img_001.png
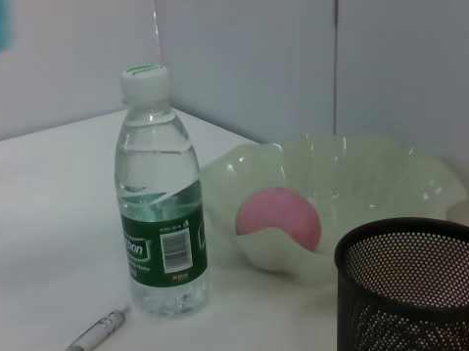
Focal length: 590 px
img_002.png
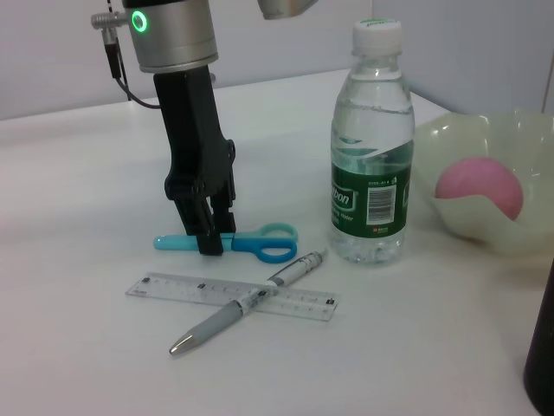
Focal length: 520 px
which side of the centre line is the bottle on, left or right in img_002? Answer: right
